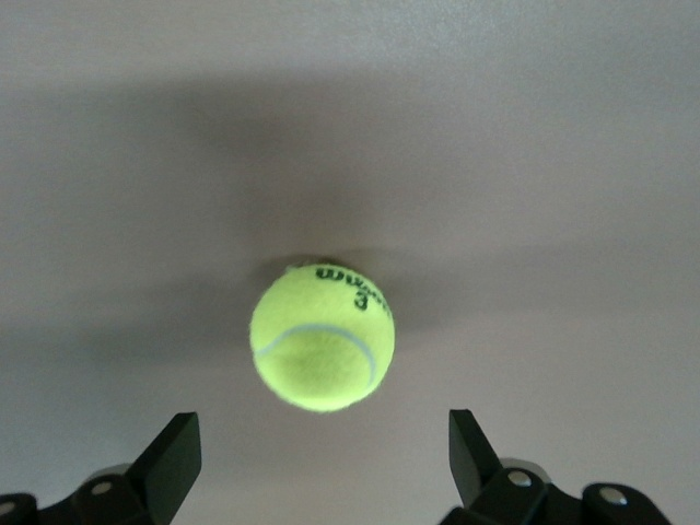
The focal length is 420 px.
| wrist-cam vertical offset from the tool axis to the yellow-green tennis ball | up by 3.2cm |
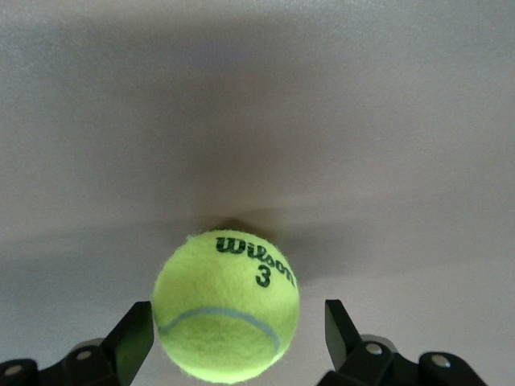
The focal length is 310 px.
| wrist-cam vertical offset from the tool axis to the yellow-green tennis ball | up by 2.3cm |
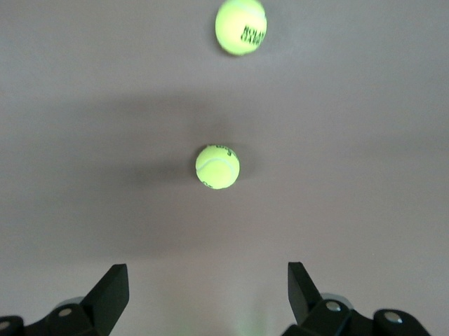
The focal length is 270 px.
| wrist-cam vertical offset from the tool axis to the yellow-green tennis ball seen at (240, 21) | up by 21.8cm |
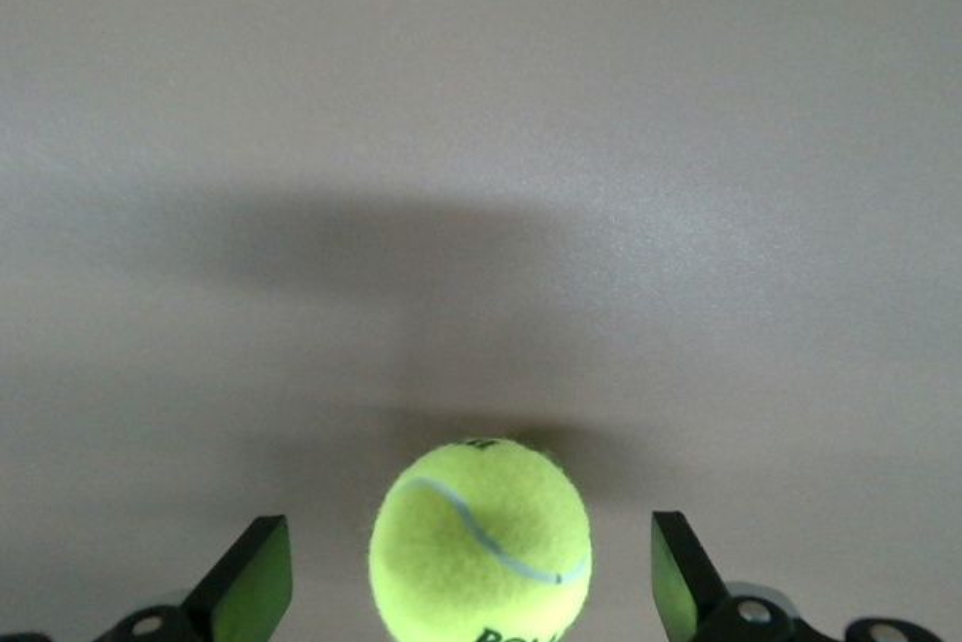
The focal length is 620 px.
| wrist-cam vertical offset from the tool axis to the yellow-green tennis ball | down by 0.7cm |
